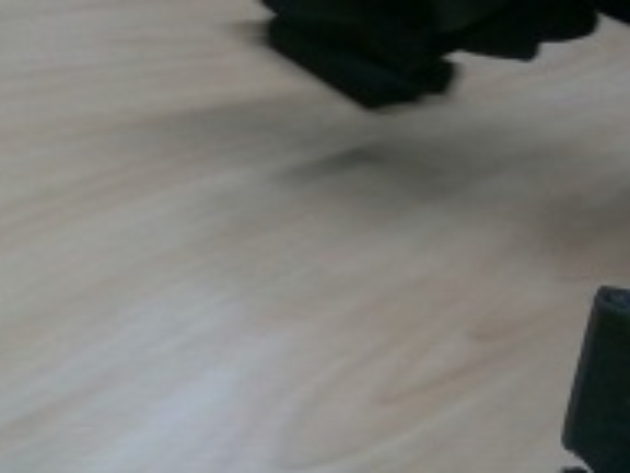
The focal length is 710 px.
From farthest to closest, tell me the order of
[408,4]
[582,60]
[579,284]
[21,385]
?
[582,60] → [579,284] → [408,4] → [21,385]

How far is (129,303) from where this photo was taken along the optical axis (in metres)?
0.203

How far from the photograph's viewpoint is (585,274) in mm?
288

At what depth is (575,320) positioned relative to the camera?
0.261 meters

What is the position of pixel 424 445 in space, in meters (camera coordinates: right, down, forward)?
(0.028, 0.055, 0.193)

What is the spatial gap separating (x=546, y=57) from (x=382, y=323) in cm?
32.4

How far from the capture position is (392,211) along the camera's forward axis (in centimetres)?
28.7

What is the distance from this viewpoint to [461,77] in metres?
0.428

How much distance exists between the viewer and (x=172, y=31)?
0.379 m

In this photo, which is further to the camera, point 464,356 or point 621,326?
point 464,356

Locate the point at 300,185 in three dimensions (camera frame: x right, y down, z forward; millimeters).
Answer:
(-7, -19, 284)

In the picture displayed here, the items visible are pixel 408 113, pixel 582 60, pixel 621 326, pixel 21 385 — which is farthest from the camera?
pixel 582 60

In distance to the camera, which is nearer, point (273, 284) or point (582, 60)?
point (273, 284)

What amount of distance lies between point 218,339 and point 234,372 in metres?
0.013

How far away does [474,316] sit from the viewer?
0.808 feet

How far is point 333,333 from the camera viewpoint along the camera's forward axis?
0.218 meters

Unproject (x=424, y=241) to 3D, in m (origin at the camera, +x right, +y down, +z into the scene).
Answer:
(0.039, 0.002, 0.276)

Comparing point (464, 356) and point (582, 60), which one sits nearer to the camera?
point (464, 356)

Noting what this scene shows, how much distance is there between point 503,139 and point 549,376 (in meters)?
0.166

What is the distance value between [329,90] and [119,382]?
0.224m

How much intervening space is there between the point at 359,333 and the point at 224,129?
124 mm

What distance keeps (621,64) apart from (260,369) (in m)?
0.418

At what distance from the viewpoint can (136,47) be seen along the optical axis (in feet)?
1.153
